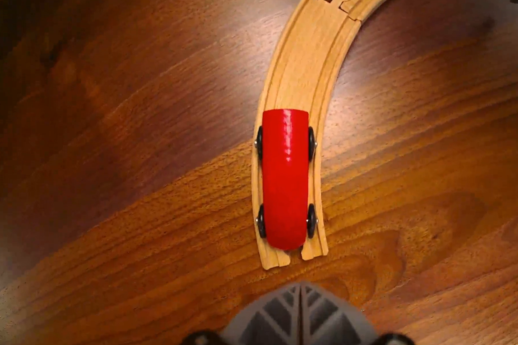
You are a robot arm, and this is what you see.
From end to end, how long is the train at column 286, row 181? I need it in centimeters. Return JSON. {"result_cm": 7.5}
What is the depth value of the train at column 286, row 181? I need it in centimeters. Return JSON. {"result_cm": 13.9}
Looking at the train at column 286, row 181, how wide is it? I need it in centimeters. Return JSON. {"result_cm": 2.4}
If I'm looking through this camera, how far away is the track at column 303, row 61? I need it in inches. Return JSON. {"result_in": 6.2}
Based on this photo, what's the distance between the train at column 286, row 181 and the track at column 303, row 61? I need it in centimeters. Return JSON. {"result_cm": 7.5}
